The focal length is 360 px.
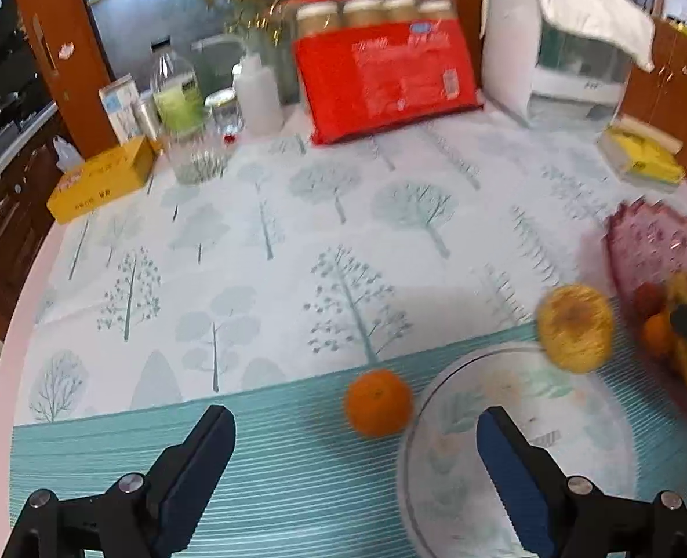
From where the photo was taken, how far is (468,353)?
0.879ft

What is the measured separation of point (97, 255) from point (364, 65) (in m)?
0.425

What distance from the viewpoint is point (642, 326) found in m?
0.241

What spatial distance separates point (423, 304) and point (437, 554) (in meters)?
0.201

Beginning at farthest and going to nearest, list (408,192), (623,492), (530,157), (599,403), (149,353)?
(530,157), (408,192), (149,353), (599,403), (623,492)

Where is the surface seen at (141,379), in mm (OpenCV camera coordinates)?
(-182, 85, 273)

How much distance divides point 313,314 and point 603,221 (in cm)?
37.0

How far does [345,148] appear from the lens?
468mm

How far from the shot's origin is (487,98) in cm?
57.2

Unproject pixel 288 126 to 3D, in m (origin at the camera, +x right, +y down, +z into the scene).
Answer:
(-0.088, -0.245, 0.530)

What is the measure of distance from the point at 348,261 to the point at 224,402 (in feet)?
0.555

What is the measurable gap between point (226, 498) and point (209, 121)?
448 mm

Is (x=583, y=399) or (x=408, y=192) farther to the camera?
(x=408, y=192)

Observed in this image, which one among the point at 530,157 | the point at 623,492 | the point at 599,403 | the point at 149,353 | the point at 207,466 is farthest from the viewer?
the point at 530,157

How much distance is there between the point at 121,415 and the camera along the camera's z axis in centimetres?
25.2

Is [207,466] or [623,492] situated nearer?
[207,466]

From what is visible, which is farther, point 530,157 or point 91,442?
point 530,157

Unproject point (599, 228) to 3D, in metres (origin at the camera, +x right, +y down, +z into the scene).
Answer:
(0.308, -0.071, 0.349)

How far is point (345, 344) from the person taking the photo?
11.10 inches

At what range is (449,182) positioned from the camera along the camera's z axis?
1.332 feet

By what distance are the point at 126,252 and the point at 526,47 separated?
621mm

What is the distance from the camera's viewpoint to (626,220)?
274 mm

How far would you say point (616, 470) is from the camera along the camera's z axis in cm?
18.8
